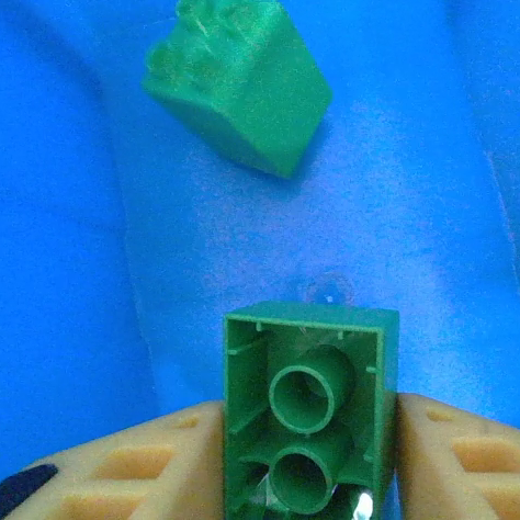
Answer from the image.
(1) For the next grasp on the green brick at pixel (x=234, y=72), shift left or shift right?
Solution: The green brick at pixel (x=234, y=72)? left.
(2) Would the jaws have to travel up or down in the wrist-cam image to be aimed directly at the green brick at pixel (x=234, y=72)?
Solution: Move up in the image.
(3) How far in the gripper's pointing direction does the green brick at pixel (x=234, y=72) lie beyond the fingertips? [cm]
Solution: The green brick at pixel (x=234, y=72) is 4 cm ahead.
